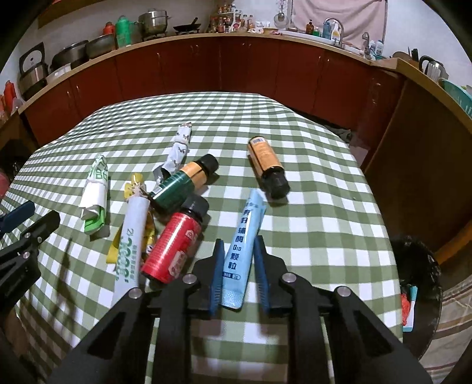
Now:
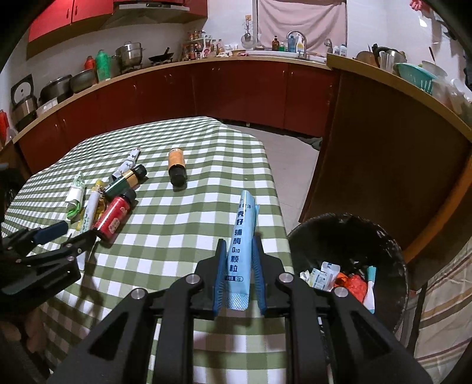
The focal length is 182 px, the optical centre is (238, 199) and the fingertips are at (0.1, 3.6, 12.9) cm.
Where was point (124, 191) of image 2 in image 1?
[190, 202]
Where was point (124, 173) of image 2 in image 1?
[184, 166]
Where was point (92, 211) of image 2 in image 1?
[138, 234]
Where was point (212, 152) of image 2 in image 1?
[302, 149]
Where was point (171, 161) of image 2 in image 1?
[264, 159]
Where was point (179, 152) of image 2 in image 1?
[267, 144]
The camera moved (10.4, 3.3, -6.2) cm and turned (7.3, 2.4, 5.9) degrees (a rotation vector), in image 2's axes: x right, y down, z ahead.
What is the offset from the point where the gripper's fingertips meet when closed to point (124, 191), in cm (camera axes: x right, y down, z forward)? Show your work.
Match in image 1: (190, 202)
Lens distortion: too large to triangulate
Depth by eye ≈ 19.0 cm
Right of the camera ≈ -13.9 cm
Down from the camera ≈ -1.0 cm
From the fingertips = (right, down, depth) - fingertips = (-13.9, -1.0, 19.0) - (0.1, 3.6, 12.9) = (-14.0, -4.6, 6.1) cm
Would the fingertips close on that exact spot? no
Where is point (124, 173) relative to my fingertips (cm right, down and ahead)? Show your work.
Match in image 1: (184, 166)
Lens distortion: too large to triangulate
Depth by eye ≈ 21.4 cm
Right of the camera ≈ -15.7 cm
Down from the camera ≈ -3.7 cm
From the fingertips = (right, down, depth) - fingertips = (-15.7, -3.7, 21.4) - (0.1, 3.6, 12.9) = (-15.8, -7.3, 8.5) cm
Would the fingertips close on that exact spot? no
